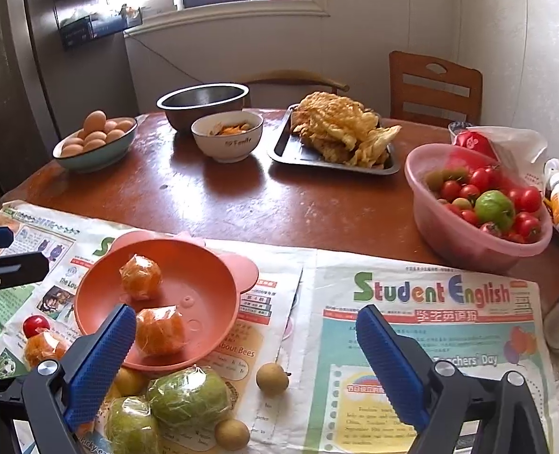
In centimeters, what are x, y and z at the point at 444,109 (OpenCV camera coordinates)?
(66.4, -45.7, 94.0)

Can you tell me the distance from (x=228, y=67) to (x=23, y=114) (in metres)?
0.855

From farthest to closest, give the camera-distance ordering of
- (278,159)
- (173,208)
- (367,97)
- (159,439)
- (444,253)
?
(367,97) > (278,159) > (173,208) > (444,253) > (159,439)

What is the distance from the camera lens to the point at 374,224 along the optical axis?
333mm

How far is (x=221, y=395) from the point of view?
16.0 centimetres

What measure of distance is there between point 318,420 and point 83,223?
361mm

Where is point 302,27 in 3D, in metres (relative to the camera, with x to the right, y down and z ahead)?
(0.119, -0.823, 0.988)

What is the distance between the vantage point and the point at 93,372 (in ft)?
0.228

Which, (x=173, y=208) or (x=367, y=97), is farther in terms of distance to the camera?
(x=367, y=97)

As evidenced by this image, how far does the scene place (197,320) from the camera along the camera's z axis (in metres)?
0.231

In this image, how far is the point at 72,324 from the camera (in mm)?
216

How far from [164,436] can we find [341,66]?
51.26 inches

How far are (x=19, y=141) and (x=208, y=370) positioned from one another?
1032mm

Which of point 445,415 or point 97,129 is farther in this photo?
point 97,129

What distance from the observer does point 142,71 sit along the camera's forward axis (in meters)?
1.083

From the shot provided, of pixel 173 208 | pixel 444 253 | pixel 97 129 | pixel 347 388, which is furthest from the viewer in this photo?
pixel 97 129

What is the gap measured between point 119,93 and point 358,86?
1.043m

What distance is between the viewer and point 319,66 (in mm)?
1094

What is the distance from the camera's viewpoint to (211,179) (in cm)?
40.8

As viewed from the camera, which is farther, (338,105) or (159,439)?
(338,105)

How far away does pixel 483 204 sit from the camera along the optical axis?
0.245 metres

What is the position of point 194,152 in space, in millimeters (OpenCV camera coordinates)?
(-148, -131, 480)

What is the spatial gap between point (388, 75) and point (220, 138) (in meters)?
1.048
